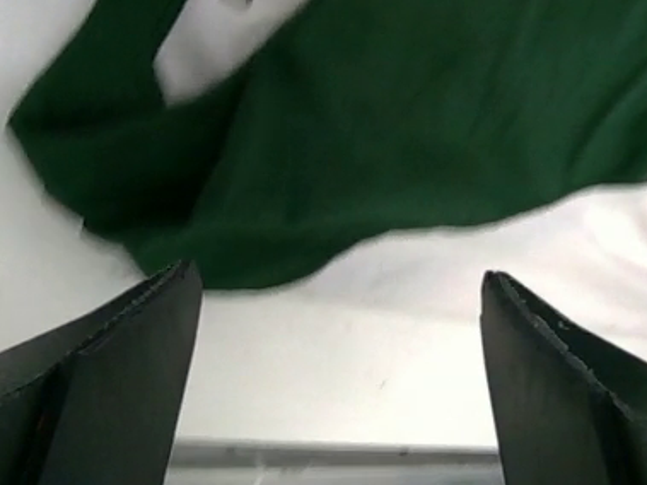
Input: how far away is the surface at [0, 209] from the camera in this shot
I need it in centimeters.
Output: 22.7 centimeters
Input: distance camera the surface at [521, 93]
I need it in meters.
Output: 0.281 meters
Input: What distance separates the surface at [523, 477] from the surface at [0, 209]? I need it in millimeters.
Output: 189 millimeters
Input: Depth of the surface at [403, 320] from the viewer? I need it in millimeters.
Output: 339 millimeters
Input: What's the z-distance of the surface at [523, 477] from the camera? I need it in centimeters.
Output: 11.1 centimeters
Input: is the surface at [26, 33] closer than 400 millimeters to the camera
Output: Yes
